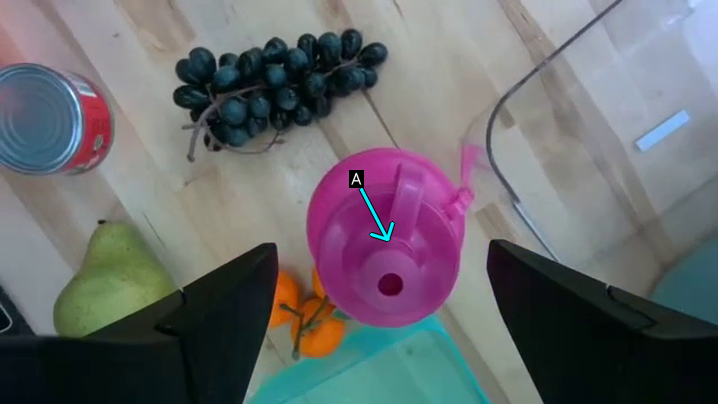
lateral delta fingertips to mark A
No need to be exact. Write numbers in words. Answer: left by two millimetres
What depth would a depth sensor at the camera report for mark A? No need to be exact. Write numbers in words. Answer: one hundred seven millimetres
